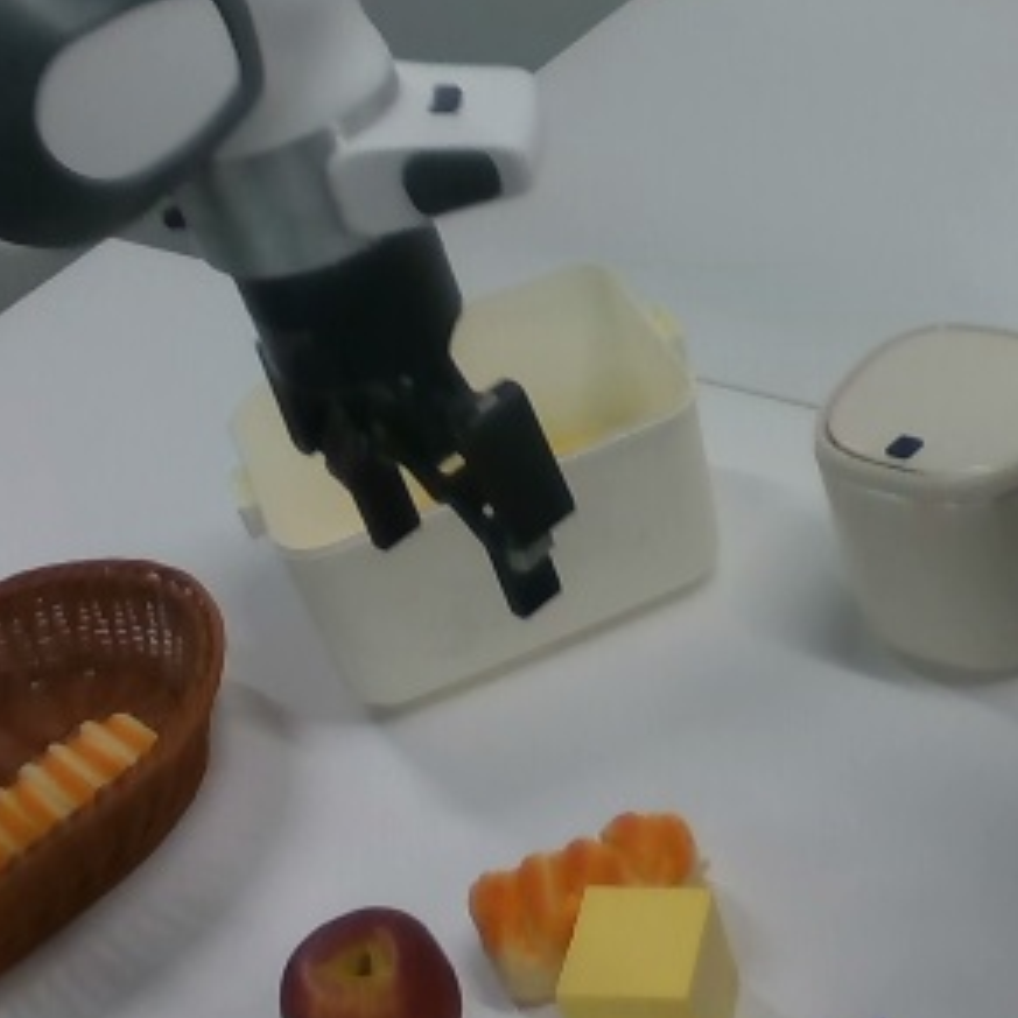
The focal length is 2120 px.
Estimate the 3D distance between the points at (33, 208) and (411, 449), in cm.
19.9
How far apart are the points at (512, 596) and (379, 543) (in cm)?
9.2
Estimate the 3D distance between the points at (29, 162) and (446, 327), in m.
0.191
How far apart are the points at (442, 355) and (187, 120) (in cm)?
15.7
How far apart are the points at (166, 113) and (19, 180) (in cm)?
4.9
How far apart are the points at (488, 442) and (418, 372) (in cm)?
3.8
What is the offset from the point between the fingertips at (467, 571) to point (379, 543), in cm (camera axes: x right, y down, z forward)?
-3.8, -0.9, 2.3
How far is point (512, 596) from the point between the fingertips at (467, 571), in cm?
5.1
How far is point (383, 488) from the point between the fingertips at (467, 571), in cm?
5.1
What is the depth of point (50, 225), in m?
0.631
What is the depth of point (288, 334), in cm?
74.8
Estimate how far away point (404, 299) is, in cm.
74.8
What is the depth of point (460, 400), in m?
0.762
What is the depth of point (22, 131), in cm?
60.9
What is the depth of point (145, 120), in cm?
63.3
